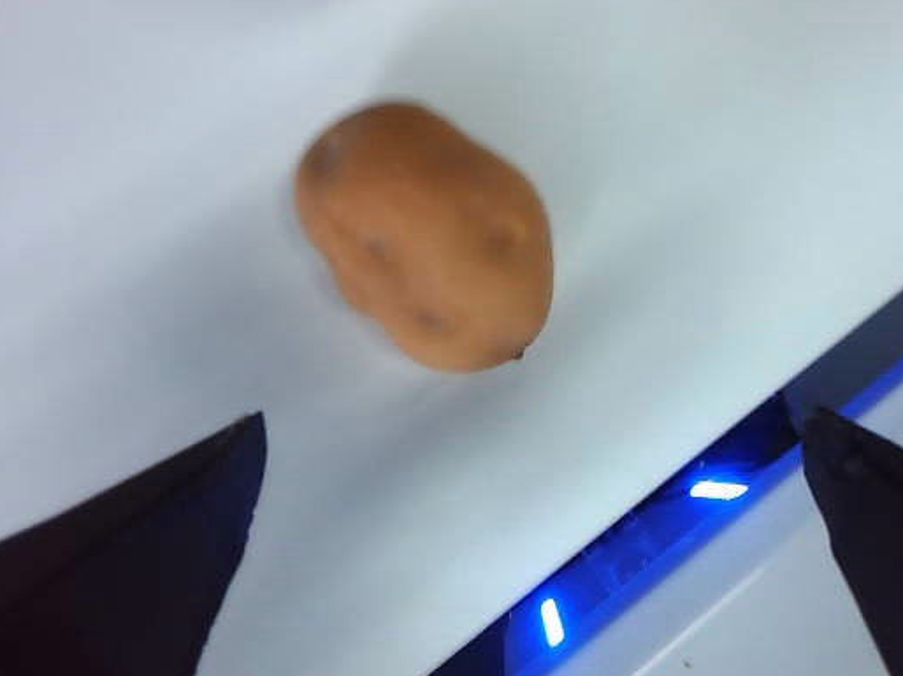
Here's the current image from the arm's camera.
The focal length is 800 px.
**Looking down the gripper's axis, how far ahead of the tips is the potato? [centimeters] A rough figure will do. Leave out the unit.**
9

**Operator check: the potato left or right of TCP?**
left

